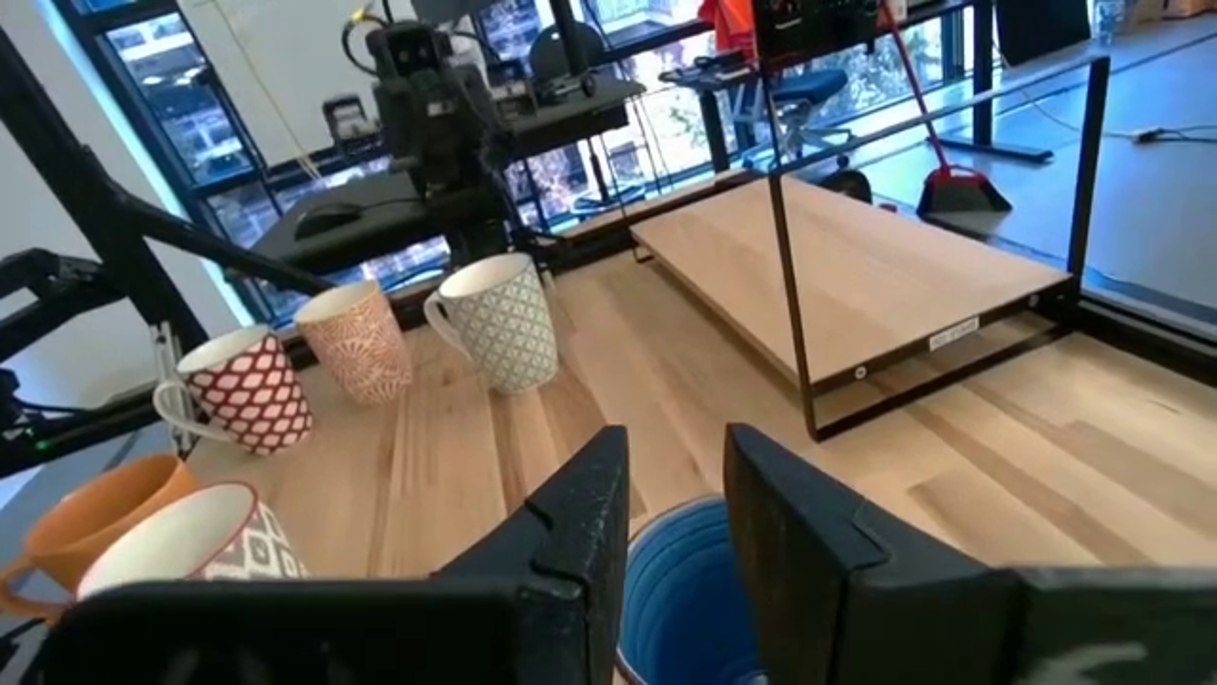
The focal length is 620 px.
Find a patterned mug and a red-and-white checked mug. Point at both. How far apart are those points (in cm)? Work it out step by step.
Patterned mug: pixel (345, 320), depth ≈ 56.0 cm
Red-and-white checked mug: pixel (238, 377), depth ≈ 53.2 cm
Gap in the image plane ≈ 9.6 cm
Depth gap = 56.0 - 53.2 = 2.8 cm
Straight-line distance = sqrt(gap in the image plane^2 + depth gap^2) = sqrt(9.6^2 + 2.8^2) = 10.0 cm
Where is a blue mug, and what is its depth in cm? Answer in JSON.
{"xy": [687, 645], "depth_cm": 24.9}
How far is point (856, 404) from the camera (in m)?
0.408
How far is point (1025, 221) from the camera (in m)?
2.400
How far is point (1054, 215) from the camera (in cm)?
238.1
